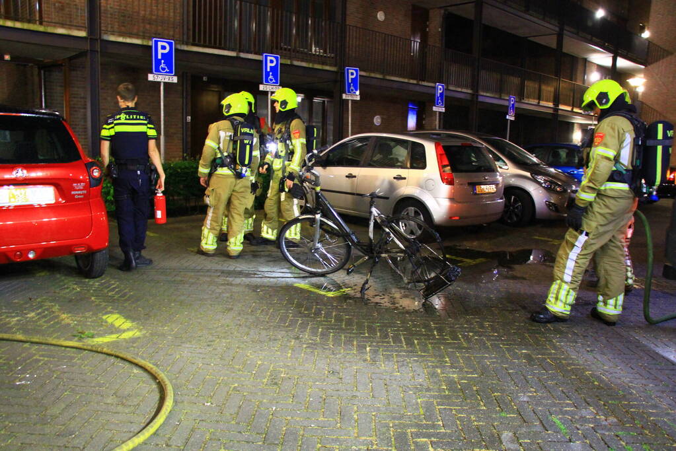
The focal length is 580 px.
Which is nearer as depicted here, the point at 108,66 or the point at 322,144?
the point at 108,66

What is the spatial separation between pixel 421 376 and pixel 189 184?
745cm

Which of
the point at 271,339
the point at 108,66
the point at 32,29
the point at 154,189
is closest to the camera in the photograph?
the point at 271,339

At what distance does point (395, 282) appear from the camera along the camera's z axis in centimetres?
641

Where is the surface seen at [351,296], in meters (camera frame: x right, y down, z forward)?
(0.14, 0.72, 5.79)

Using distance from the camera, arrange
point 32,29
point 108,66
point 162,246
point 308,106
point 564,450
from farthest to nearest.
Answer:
point 308,106, point 108,66, point 32,29, point 162,246, point 564,450

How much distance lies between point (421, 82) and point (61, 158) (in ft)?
45.6

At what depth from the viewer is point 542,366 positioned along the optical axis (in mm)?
4141

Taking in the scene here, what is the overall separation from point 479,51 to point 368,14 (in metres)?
3.91

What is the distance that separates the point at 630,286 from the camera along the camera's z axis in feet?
20.1

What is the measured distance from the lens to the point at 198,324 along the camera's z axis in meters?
4.78

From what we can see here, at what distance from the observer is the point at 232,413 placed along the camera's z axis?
3334mm

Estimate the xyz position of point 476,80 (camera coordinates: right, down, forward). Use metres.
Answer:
(4.70, -4.90, 19.55)

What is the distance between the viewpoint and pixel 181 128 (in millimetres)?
14359

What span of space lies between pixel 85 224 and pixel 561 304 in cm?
441

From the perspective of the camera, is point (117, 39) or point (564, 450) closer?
point (564, 450)

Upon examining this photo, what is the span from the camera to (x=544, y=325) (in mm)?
5055

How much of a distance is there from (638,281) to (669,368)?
9.72ft

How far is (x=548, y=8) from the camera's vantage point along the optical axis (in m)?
21.8

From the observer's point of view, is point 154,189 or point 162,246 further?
point 162,246

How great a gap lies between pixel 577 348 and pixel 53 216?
183 inches

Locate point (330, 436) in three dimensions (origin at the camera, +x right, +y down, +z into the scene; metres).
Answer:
(-0.04, 1.14, 3.11)

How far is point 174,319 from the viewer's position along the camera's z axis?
16.0 ft
